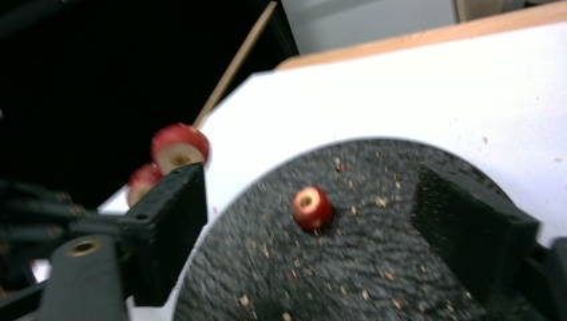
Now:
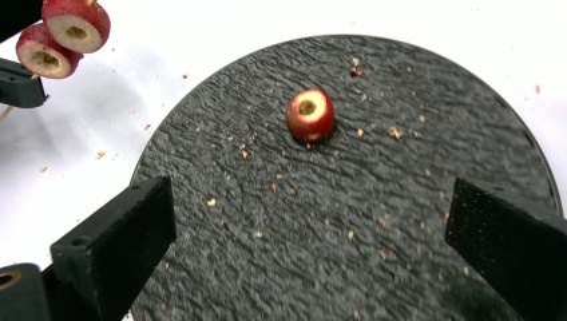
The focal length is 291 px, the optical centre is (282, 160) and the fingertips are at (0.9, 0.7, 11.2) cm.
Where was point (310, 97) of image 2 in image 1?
[306, 193]
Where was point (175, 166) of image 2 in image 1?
[213, 278]
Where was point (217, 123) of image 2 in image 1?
[241, 235]
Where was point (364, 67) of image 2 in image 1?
[345, 163]
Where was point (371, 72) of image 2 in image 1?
[351, 165]
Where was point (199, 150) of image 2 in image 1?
[230, 260]
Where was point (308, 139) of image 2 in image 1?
[313, 226]
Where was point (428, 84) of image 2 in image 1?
[394, 159]
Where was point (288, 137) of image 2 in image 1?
[299, 230]
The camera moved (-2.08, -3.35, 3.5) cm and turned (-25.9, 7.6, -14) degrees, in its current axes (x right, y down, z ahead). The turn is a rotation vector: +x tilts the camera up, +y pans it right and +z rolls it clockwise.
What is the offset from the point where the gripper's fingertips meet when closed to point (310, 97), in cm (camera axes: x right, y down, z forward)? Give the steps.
Same point in image 1: (306, 193)
Lens distortion: small
Without the rotation = (306, 193) rotated by (25.9, -7.6, 14) degrees = (275, 59)
Disparity in y = 59 - 97 = -38 px
Pixels from centre = 59 - 160 = -101 px
Depth = (focal length × move down - pixels from centre × move ahead) / disparity = (291 × (-3.35) - (-101) × 3.5) / (-38) = (-974.85 - (-353.5)) / (-38) = -621.35 / (-38) = 16.4 cm
Right of the camera = (x - centre x) × depth / focal length = (310 - 282) × 16.4 / 291 = 1.6 cm
Down from the camera = (y - centre y) × depth / focal length = (97 - 160) × 16.4 / 291 = -3.6 cm
Offset = (right, down, depth) - fingertips = (1.6, -3.6, 16.4) - (0.9, 0.7, 11.2) = (0.7, -4.3, 5.2) cm
Between the fingers? no
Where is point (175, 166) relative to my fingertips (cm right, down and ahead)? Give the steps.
Same point in image 1: (213, 278)
Lens distortion: small
Without the rotation = (213, 278) rotated by (25.9, -7.6, 14) degrees = (166, 119)
Disparity in y = 119 - 166 = -47 px
Pixels from centre = 119 - 160 = -41 px
Depth = (focal length × move down - pixels from centre × move ahead) / disparity = (291 × (-3.35) - (-41) × 3.5) / (-47) = (-974.85 - (-143.5)) / (-47) = -831.35 / (-47) = 17.7 cm
Right of the camera = (x - centre x) × depth / focal length = (175 - 282) × 17.7 / 291 = -6.5 cm
Down from the camera = (y - centre y) × depth / focal length = (166 - 160) × 17.7 / 291 = 0.4 cm
Offset = (right, down, depth) - fingertips = (-6.5, 0.4, 17.7) - (0.9, 0.7, 11.2) = (-7.4, -0.3, 6.5) cm
Between the fingers? no
